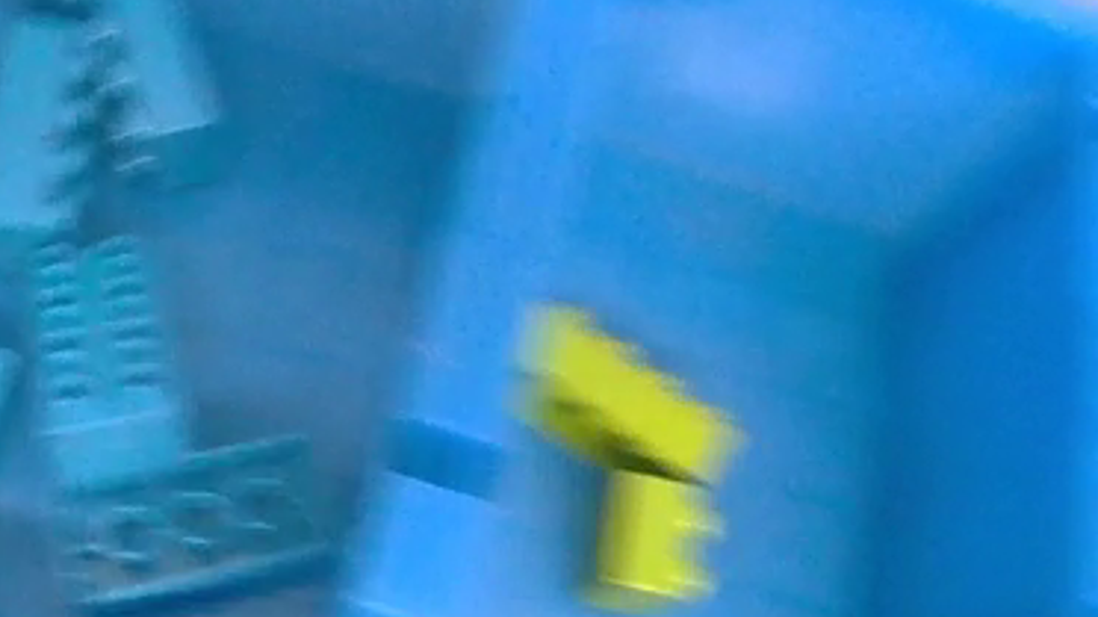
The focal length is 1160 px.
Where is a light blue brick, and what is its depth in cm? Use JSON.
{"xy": [146, 72], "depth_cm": 31.8}
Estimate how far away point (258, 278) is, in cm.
33.9
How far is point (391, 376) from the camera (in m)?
0.340
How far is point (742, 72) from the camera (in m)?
0.341
